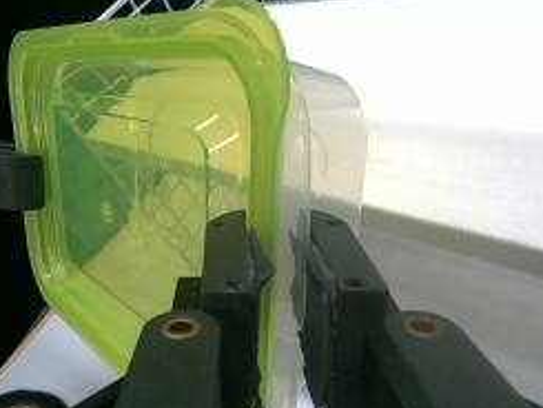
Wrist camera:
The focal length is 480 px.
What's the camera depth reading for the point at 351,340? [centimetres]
7 cm
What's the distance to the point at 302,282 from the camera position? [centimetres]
9 cm
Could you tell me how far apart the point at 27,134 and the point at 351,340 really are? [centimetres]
18 cm
